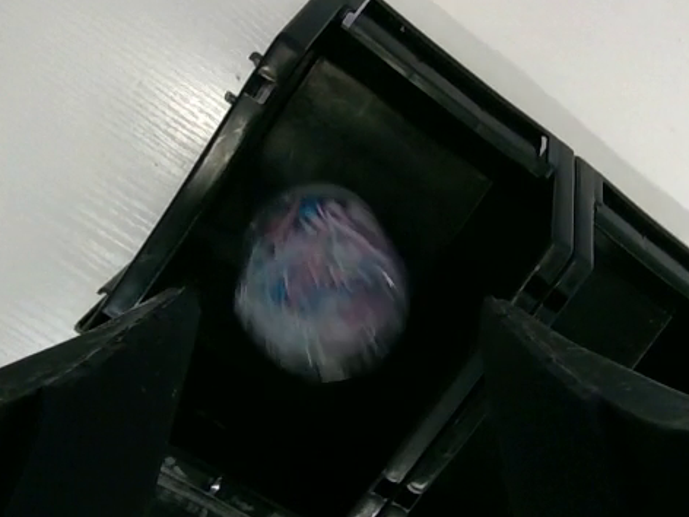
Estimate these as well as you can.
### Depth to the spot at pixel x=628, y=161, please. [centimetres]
~27.1 centimetres

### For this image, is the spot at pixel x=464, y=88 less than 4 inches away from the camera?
no

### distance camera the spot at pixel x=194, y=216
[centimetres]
~17.9 centimetres

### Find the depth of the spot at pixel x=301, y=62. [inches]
~7.2 inches

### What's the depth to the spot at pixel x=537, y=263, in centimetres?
~19.3 centimetres

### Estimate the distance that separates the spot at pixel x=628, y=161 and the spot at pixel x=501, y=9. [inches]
~3.7 inches

